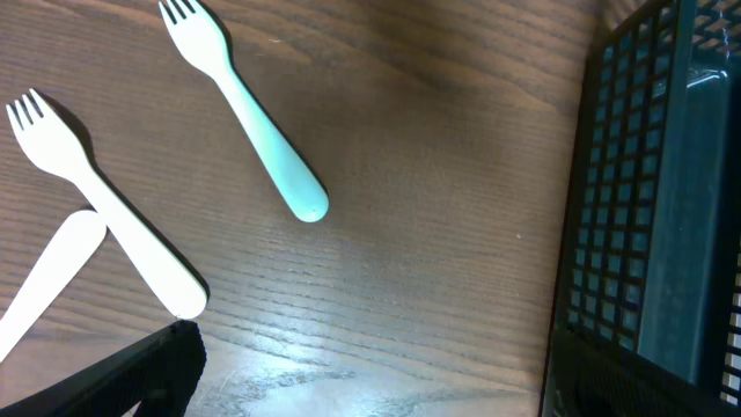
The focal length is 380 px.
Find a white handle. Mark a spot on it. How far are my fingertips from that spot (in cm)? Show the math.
Where the fingertips would meet: pixel (369, 342), depth ≈ 9.5 cm
White handle: pixel (75, 241), depth ≈ 21.4 cm
Forward = object depth − fingertip depth = 21.4 − 9.5 = 11.9 cm
Right of the fingertips ≈ -17.0 cm
Down from the fingertips ≈ -1.5 cm
Distance = √(forward² + right² + down²) = √(11.9² + (-17.0)² + (-1.5)²) = 20.8 cm
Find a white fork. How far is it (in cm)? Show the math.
Position in the image: (50, 144)
Edge pixels: (14, 104), (201, 312)
Size in the image = √((201 − 14)² + (312 − 104)²) = 280 px
Real size ≈ 15.8 cm
Depth = focal length × real size ÷ size in the image = 380 × 15.8 ÷ 280 = 21.4 cm
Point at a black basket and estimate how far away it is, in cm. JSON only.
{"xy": [650, 282], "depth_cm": 16.1}
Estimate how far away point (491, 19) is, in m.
0.241
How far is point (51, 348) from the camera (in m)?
0.214
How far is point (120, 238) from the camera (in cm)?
21.6
